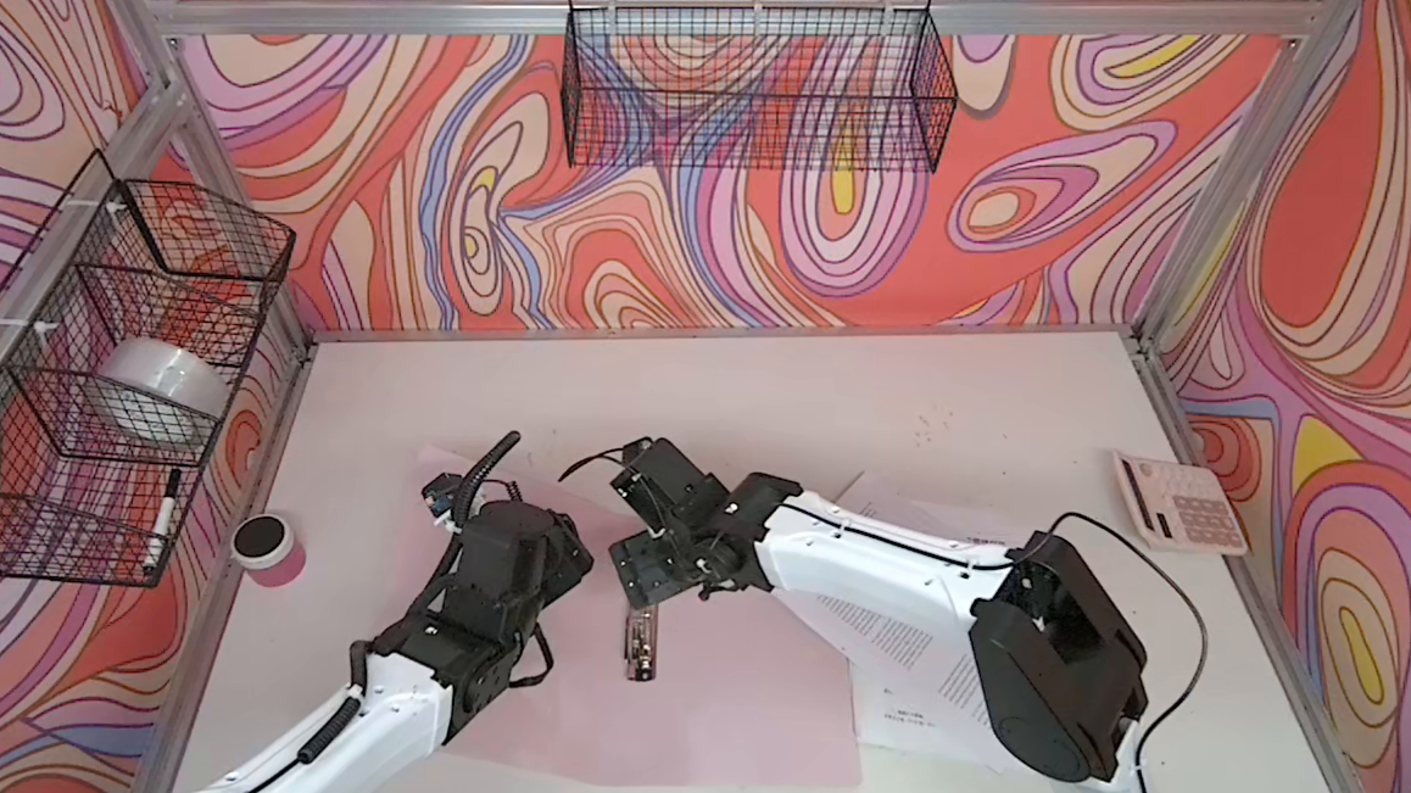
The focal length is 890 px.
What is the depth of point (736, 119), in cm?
104.8
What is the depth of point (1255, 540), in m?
1.067
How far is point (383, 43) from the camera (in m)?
0.965
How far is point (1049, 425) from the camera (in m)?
1.144
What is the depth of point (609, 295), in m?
1.236
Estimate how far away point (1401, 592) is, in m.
0.832
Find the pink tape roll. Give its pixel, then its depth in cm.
(261, 542), 95.3 cm
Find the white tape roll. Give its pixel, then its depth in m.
(154, 372), 0.735 m
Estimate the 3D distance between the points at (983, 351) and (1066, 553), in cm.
76.3
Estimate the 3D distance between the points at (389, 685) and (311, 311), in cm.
80.9
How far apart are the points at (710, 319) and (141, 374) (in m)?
0.725
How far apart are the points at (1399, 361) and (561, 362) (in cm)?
94.6
